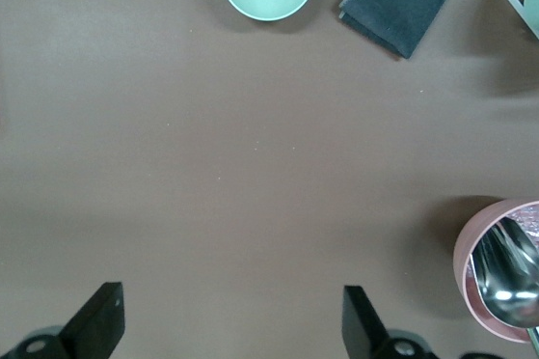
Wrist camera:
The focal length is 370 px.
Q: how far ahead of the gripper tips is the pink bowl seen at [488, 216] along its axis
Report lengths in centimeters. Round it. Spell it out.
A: thirty-one centimetres
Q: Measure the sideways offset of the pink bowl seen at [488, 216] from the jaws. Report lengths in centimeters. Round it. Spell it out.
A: right by thirty-one centimetres
